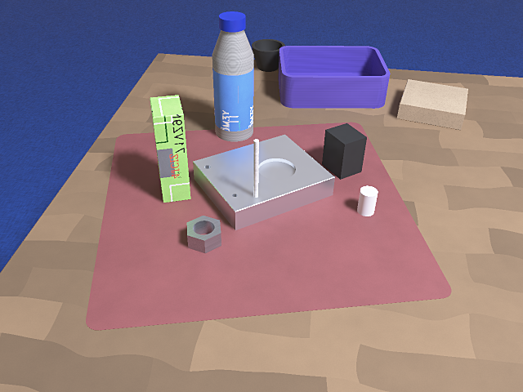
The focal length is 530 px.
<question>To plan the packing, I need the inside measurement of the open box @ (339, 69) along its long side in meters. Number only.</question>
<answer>0.14</answer>
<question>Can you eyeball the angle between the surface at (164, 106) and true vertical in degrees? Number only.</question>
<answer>90</answer>
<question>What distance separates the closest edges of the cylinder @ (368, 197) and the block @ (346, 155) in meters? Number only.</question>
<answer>0.05</answer>
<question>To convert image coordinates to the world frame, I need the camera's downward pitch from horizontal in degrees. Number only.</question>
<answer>38</answer>
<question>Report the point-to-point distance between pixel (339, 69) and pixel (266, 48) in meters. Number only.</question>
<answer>0.12</answer>
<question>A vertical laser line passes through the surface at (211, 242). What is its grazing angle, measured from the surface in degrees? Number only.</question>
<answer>1</answer>
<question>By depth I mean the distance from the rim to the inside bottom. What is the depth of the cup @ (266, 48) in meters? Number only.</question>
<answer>0.03</answer>
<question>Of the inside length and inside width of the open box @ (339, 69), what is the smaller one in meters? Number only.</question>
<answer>0.10</answer>
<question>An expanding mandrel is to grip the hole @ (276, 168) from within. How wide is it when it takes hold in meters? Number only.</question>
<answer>0.04</answer>
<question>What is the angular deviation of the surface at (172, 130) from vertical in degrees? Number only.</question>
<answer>0</answer>
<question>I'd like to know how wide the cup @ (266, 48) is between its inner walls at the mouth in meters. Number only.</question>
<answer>0.04</answer>
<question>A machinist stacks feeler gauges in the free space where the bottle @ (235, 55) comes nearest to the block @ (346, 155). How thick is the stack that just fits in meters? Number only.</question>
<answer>0.10</answer>
